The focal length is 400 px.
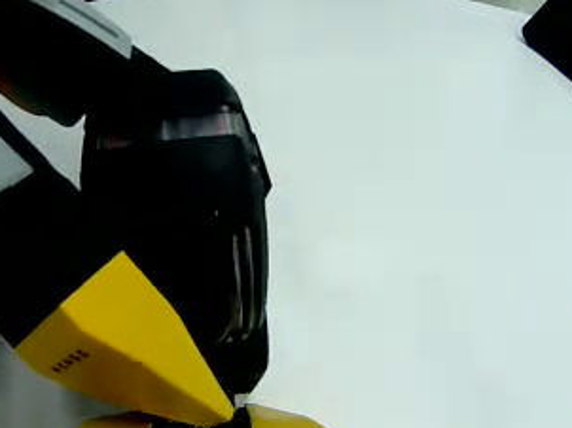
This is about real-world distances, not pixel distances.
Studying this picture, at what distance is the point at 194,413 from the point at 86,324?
37 millimetres

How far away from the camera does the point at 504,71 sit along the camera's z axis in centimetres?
32.4

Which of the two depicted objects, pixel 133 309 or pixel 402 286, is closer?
pixel 133 309

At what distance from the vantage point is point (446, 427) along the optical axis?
0.125 meters

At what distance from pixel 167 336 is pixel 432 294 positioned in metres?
0.121

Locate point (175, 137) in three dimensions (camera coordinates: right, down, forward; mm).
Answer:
(-24, -17, 84)

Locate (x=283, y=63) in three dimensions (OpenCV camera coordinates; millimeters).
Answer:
(2, -107, 274)

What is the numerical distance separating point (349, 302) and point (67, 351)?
11.1 cm

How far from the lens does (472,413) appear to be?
129 millimetres

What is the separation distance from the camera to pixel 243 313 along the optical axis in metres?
0.092

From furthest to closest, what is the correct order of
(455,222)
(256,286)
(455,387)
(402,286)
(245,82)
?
(245,82) → (455,222) → (402,286) → (455,387) → (256,286)

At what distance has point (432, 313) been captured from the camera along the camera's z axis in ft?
0.511

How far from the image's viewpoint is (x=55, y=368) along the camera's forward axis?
7.0cm

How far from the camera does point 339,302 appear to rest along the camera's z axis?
0.509ft

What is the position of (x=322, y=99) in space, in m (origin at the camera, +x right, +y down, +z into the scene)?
(0.025, -0.071, 0.246)

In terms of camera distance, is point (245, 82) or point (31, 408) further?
point (245, 82)

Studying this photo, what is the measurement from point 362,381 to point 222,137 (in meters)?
0.100

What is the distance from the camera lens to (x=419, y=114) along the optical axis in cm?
24.8

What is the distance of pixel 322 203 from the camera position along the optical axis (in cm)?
18.8

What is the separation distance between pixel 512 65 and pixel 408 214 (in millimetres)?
272

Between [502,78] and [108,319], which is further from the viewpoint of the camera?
[502,78]

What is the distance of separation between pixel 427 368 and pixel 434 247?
59 millimetres

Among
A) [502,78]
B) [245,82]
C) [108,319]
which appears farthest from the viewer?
[502,78]
